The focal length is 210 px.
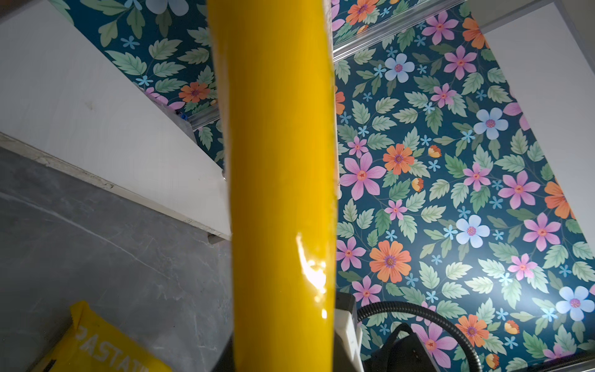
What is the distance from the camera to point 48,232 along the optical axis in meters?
0.231

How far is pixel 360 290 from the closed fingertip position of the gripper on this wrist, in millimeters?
647

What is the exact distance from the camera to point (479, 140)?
608 millimetres

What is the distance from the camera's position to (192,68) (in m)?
0.522

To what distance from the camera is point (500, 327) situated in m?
0.585

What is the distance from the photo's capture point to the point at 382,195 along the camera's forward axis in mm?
643

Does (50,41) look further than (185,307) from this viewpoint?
No

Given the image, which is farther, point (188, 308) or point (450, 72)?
point (450, 72)

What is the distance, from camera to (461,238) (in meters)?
0.605

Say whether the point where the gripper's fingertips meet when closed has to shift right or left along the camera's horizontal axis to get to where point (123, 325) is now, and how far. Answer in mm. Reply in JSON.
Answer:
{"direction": "left", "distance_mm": 213}

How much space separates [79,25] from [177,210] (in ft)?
1.077

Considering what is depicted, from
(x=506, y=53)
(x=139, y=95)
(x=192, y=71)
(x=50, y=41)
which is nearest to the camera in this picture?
(x=50, y=41)

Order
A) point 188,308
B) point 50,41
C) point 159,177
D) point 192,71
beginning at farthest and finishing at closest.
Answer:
point 192,71 > point 188,308 > point 159,177 > point 50,41

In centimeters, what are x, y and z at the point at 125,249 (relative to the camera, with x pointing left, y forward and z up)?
(24.0, 31.1, -8.5)

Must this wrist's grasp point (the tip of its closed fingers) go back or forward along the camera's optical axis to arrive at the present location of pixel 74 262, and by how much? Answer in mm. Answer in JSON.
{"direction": "forward", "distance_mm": 151}

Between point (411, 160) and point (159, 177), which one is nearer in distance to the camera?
point (159, 177)

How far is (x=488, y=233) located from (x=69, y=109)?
3.038 feet

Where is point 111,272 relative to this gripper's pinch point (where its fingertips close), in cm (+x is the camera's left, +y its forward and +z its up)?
(23.5, 18.6, -5.6)

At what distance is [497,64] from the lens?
0.610m

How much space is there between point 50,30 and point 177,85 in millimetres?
318

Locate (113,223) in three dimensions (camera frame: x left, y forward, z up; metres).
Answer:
(0.255, 0.308, -0.048)

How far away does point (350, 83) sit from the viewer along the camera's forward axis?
66.8 cm

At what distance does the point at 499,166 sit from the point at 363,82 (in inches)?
17.79

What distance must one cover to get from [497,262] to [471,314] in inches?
6.15

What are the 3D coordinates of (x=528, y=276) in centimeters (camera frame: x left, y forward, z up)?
(-67.8, 57.9, -22.9)

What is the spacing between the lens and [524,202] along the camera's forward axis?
586mm

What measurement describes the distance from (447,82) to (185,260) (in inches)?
33.22
